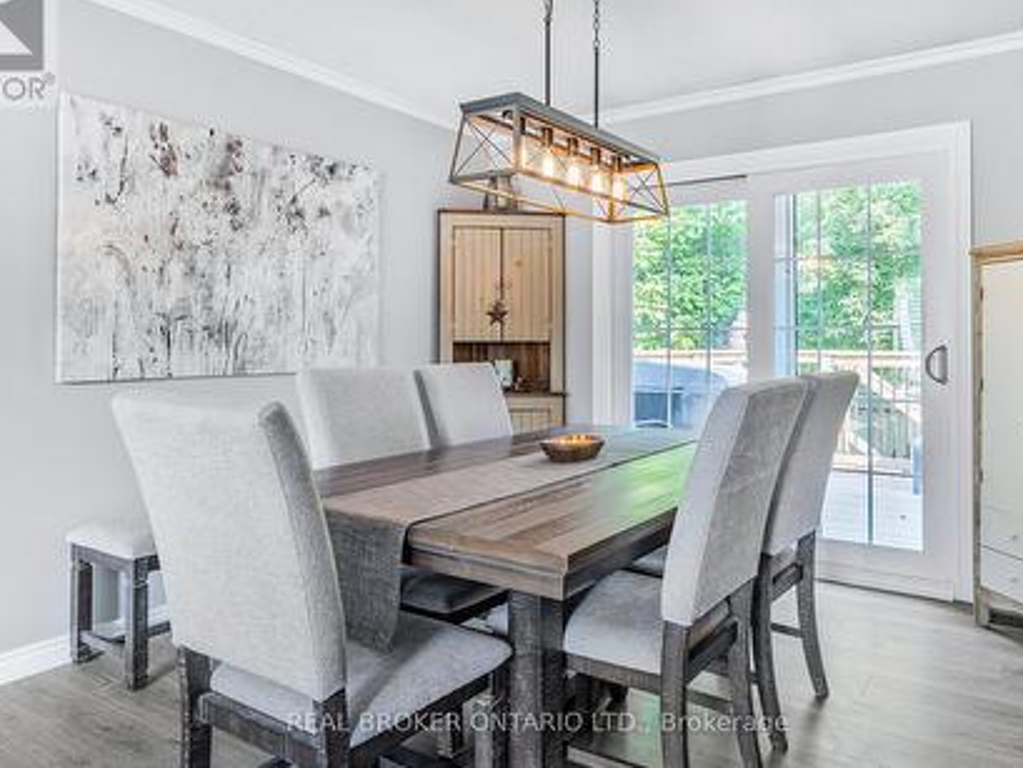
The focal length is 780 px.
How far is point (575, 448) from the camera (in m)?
2.486
